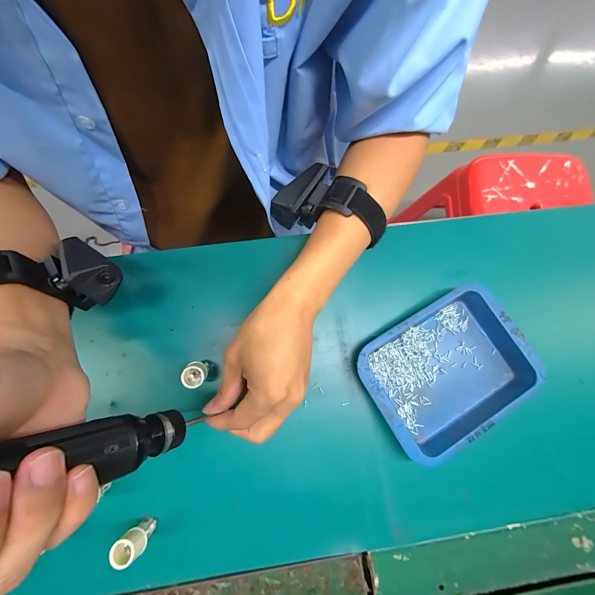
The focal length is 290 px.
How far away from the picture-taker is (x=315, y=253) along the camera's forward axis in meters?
0.23

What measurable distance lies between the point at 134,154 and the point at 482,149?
132.5 centimetres

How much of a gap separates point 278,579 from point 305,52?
41.2cm

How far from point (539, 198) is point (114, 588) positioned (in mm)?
930

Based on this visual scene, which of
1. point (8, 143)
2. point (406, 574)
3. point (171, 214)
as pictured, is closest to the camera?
point (8, 143)

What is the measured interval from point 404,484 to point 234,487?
15.8cm

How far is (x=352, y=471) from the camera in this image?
0.27 m

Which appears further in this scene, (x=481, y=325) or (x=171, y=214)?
(x=171, y=214)

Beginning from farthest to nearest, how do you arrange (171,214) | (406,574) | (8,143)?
1. (171,214)
2. (406,574)
3. (8,143)

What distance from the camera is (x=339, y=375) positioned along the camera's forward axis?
0.29 meters

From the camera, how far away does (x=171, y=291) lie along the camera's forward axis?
0.30 meters

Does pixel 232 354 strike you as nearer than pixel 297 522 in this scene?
Yes

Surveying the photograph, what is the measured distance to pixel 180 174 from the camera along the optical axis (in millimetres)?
293

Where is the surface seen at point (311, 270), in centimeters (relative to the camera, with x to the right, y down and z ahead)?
(1.1, -2.2, 23.3)

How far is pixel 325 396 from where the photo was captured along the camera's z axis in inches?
11.27

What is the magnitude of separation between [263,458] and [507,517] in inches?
9.21

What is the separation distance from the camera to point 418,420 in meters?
0.28

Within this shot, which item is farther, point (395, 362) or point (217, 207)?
point (217, 207)

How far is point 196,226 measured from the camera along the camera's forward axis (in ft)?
1.20

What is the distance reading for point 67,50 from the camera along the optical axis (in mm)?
169

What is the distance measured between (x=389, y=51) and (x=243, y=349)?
0.22 metres

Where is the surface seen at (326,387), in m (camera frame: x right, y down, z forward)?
(0.029, 0.090, 0.288)

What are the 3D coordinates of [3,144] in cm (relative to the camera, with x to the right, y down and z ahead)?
(-21.3, -11.1, 20.9)
